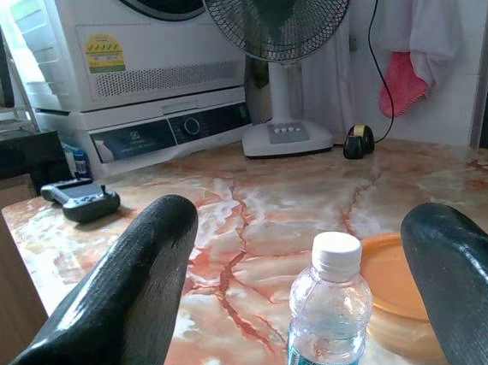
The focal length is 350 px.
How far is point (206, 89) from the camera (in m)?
1.131
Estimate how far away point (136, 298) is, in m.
0.062
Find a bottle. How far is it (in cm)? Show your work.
Pixel: (328, 329)
Endpoints: (290, 319), (368, 324)
Span in pixels = sqrt((368 - 290)^2 + (324 - 319)^2) = 78 px
True span ≈ 4.8 cm
Depth = focal length * true span / span in pixels = 350 * 4.8 / 78 = 21.5 cm
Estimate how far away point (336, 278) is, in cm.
20.0
